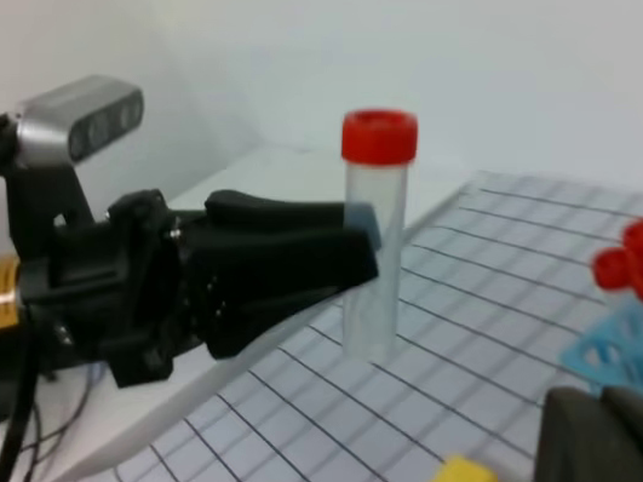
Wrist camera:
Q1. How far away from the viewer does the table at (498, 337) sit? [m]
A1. About 0.672 meters.

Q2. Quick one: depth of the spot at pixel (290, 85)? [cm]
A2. About 128.9 centimeters.

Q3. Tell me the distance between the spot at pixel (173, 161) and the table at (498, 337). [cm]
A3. About 119.7 centimeters.

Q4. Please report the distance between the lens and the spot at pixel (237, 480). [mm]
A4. About 622 millimeters.

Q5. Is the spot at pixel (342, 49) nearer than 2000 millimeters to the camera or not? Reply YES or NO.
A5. YES.

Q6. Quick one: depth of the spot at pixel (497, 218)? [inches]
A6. About 34.0 inches.

